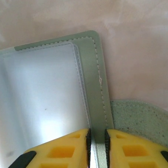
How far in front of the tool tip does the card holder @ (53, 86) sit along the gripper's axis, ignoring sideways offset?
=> The forward distance from the fingertips along the approach axis to the card holder @ (53, 86) is 15 millimetres.
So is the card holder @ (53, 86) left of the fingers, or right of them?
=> Aligning the TCP with the card holder @ (53, 86) requires a shift to the left.
